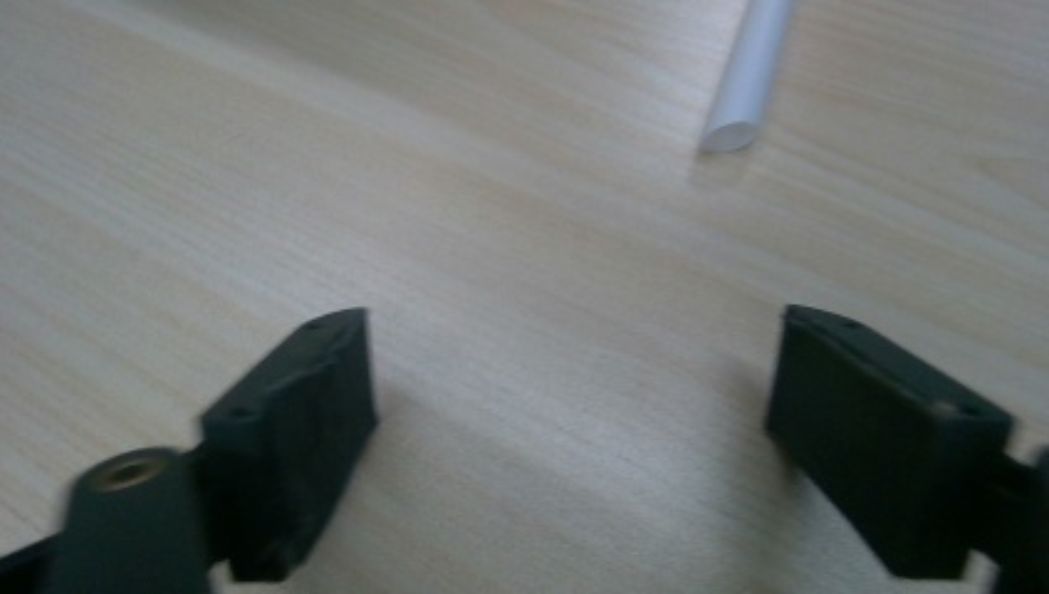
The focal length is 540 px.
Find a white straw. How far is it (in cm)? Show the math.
Location: (738, 112)
Edge pixels: (725, 67), (769, 82)
Size in the image = √((769 − 725)² + (82 − 67)²) = 46 px
Real size ≈ 1.2 cm
Depth = focal length × real size / size in the image = 540 × 1.2 / 46 = 14.1 cm
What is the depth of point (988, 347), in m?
0.112
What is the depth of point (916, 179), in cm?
13.2
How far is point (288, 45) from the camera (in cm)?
15.6
